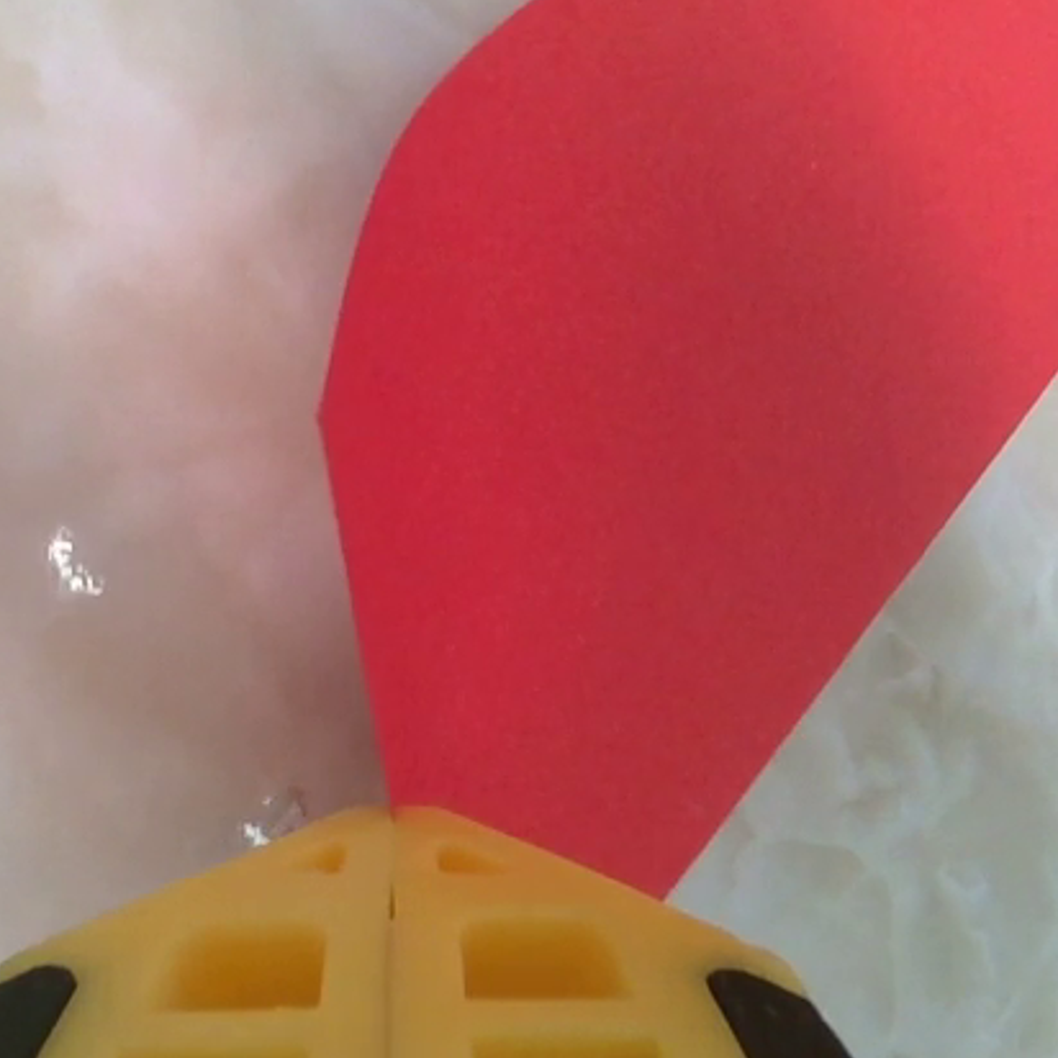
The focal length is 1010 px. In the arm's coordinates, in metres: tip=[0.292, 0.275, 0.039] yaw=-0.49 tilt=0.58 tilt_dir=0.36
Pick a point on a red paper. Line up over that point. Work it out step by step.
Red paper: pixel (735, 250)
Spot straight below the gripper: (287, 759)
Gap right in the picture ~ 0.066 m
Gap up in the picture ~ 0.067 m
Picture right, in the arm's axes = (cos(yaw), sin(yaw)) = (cos(-0.49), sin(-0.49)) = (0.882, -0.471)
Picture up, in the arm's axes = (-sin(yaw), cos(yaw)) = (0.471, 0.882)
Move = gap right * picture right + gap up * picture up = 0.066 * (0.882, -0.471) + 0.067 * (0.471, 0.882) = (0.090, 0.028) m
New position = tip + move = (0.292, 0.275) + (0.090, 0.028) = (0.382, 0.303) m
Distance to move = sqrt(0.090**2 + 0.028**2) = 0.094 m
Lined up already (within 0.02 m)? 0.094 >= 0.02, so no
